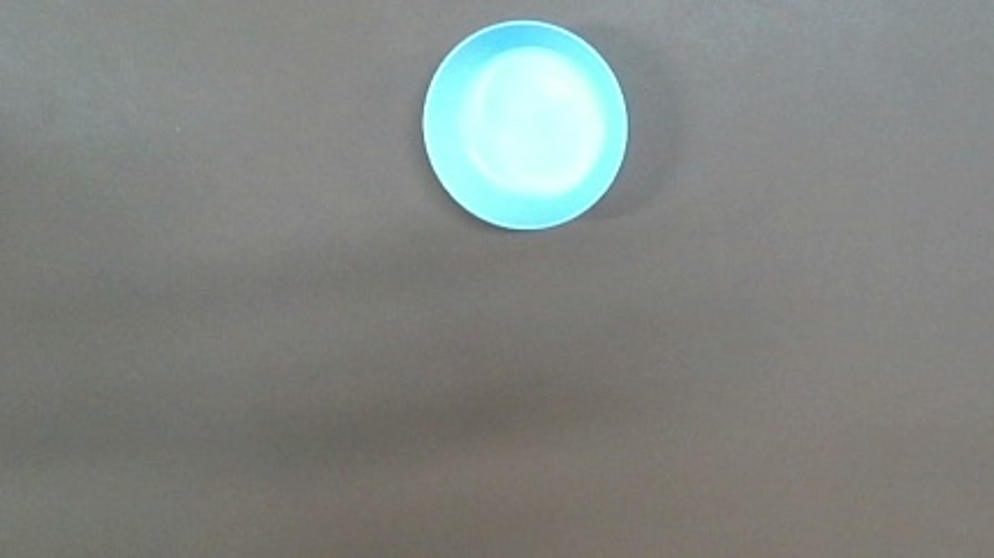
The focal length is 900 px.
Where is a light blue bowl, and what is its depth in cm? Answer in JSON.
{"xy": [527, 109], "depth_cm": 55.7}
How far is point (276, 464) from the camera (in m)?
0.63
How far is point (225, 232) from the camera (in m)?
0.59
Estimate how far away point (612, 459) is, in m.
0.62
